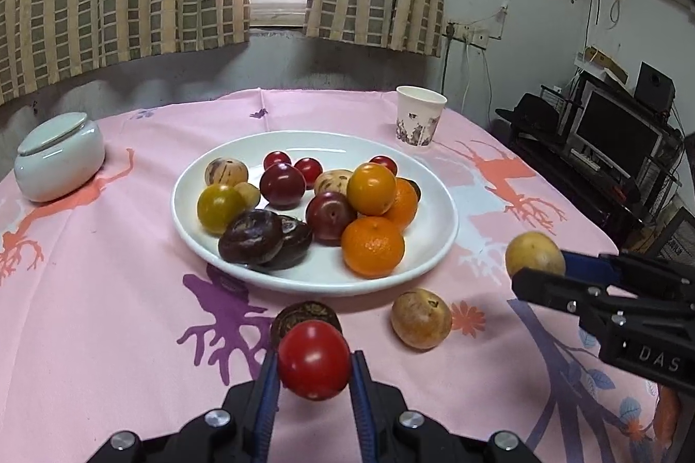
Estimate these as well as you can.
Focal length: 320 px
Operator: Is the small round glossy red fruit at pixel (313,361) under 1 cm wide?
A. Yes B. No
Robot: B
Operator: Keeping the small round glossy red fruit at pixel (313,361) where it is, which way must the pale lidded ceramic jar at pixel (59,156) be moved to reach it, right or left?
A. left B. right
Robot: B
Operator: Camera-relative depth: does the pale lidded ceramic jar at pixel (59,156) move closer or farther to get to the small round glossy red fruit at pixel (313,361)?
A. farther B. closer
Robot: B
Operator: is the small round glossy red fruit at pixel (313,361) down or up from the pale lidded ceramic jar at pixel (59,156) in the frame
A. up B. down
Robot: B
